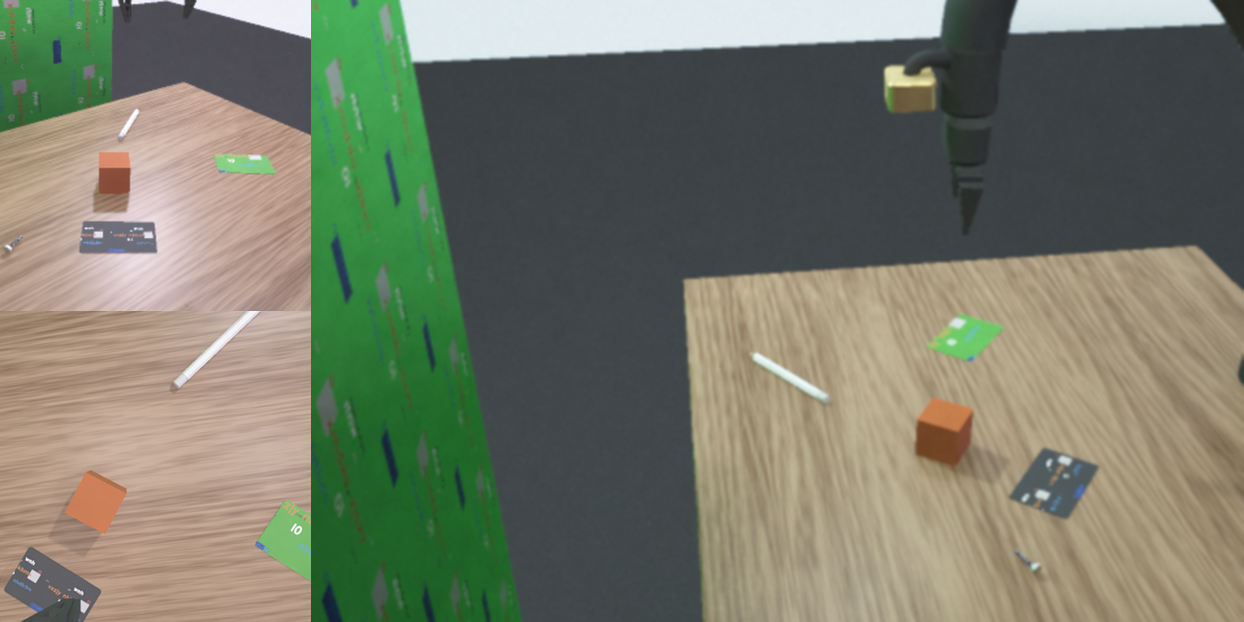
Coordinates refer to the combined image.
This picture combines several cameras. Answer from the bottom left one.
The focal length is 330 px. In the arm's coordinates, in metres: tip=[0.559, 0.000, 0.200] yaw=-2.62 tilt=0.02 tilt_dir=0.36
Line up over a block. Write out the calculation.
Block: pixel (96, 501)
Spot straight below the gripper: (150, 504)
Gap right in the picture ≈ -0.050 m
Gap up in the picture ≈ 0.008 m
Picture right, in the arm's axes = (cos(yaw), sin(yaw)) = (cos(-2.62), sin(-2.62)) = (-0.867, -0.498)
Picture up, in the arm's axes = (-sin(yaw), cos(yaw)) = (0.498, -0.867)
Move = gap right × picture right + gap up × picture up = -0.050 × (-0.867, -0.498) + 0.008 × (0.498, -0.867) = (0.047, 0.018) m
Target = tip + move = (0.559, 0.000) + (0.047, 0.018) = (0.606, 0.018) m
Distance to move = √(0.047² + 0.018²) = 0.050 m
Already lined up (within 0.02 m)? 0.050 ≥ 0.02, so no
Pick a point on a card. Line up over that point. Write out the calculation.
Card: pixel (49, 584)
Spot straight below the gripper: (150, 504)
Gap right in the picture ≈ -0.100 m
Gap up in the picture ≈ -0.083 m
Picture right, in the arm's axes = (cos(yaw), sin(yaw)) = (cos(-2.62), sin(-2.62)) = (-0.867, -0.498)
Picture up, in the arm's axes = (-sin(yaw), cos(yaw)) = (0.498, -0.867)
Move = gap right × picture right + gap up × picture up = -0.100 × (-0.867, -0.498) + (-0.083) × (0.498, -0.867) = (0.045, 0.122) m
Target = tip + move = (0.559, 0.000) + (0.045, 0.122) = (0.604, 0.122) m
Distance to move = √(0.045² + 0.122²) = 0.130 m
Already lined up (within 0.02 m)? 0.130 ≥ 0.02, so no
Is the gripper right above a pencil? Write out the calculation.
Pencil: pixel (216, 346)
Spot straight below the gripper: (150, 504)
Gap right in the picture ≈ 0.058 m
Gap up in the picture ≈ 0.151 m
Picture right, in the arm's axes = (cos(yaw), sin(yaw)) = (cos(-2.62), sin(-2.62)) = (-0.867, -0.498)
Picture up, in the arm's axes = (-sin(yaw), cos(yaw)) = (0.498, -0.867)
Move = gap right × picture right + gap up × picture up = 0.058 × (-0.867, -0.498) + 0.151 × (0.498, -0.867) = (0.025, -0.160) m
Target = tip + move = (0.559, 0.000) + (0.025, -0.160) = (0.584, -0.160) m
Distance to move = √(0.025² + (-0.160)²) = 0.162 m
Lined up (within 0.02 m)? 0.162 ≥ 0.02, so no
